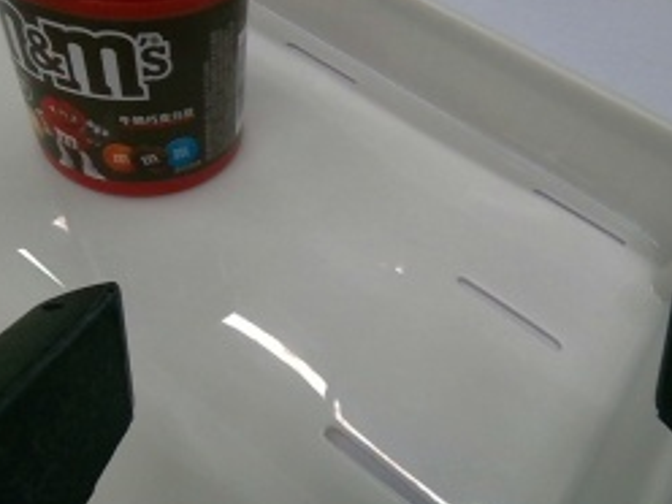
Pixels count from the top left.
Which is closer: the can at pixel (117, 60), the tray floor at pixel (467, 226)? -> the can
Is the point at (510, 42) nearer to the camera than the point at (383, 350), or the other way round? -> the point at (383, 350)
Which sits closer to the camera, the point at (380, 331) or the point at (28, 31), in this frame? -> the point at (28, 31)
How distant is the tray floor at pixel (467, 226) from the can at pixel (117, 60)? -> 4.6 in
how far apart the point at (535, 356) and the point at (383, 350) -> 1.8 in
What is the distance between the camera and the point at (204, 210)? -> 7.3 in
